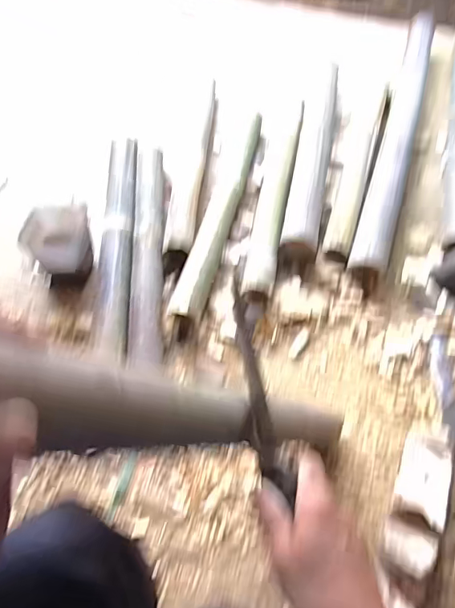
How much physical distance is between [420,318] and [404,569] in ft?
1.371

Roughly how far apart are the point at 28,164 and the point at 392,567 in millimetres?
1073

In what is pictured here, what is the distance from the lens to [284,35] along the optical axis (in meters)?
1.393

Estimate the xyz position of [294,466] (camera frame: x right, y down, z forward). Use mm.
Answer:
(59, 141, 413)

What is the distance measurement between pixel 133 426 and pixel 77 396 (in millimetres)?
56

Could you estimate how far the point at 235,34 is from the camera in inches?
55.29

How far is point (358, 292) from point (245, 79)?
0.709 m

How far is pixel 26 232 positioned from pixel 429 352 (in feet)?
2.504

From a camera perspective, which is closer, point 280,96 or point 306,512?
point 306,512

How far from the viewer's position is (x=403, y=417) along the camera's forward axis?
2.508 ft

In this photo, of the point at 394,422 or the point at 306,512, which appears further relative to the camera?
the point at 394,422

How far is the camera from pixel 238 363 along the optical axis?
846 millimetres

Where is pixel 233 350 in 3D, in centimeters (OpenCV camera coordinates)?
(1.0, 8.4, 85.9)

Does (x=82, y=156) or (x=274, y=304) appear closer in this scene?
(x=274, y=304)

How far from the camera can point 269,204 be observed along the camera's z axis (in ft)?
3.275

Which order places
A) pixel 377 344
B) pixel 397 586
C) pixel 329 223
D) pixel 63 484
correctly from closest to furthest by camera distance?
pixel 397 586 → pixel 63 484 → pixel 377 344 → pixel 329 223

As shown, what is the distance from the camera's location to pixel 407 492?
0.683 m

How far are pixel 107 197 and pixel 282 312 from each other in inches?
17.92

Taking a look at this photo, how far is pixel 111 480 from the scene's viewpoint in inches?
28.89

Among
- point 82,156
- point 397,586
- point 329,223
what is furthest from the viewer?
point 82,156

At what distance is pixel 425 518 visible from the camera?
636 millimetres

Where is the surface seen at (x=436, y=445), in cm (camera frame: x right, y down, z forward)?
(30.9, 20.9, 69.8)

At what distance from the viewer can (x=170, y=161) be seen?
1.067 m
